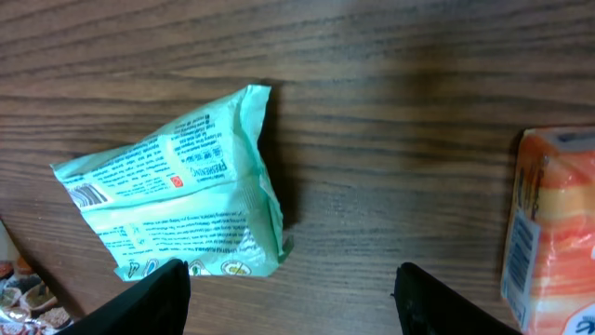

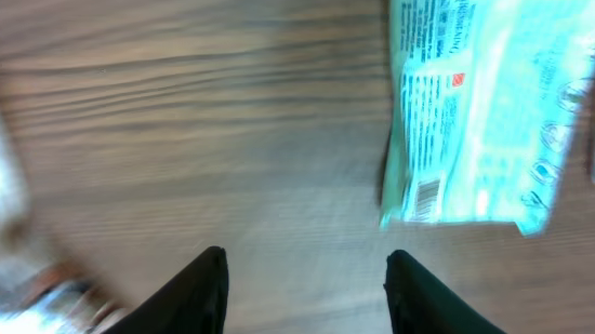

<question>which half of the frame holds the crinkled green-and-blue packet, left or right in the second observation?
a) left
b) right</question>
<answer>b)</answer>
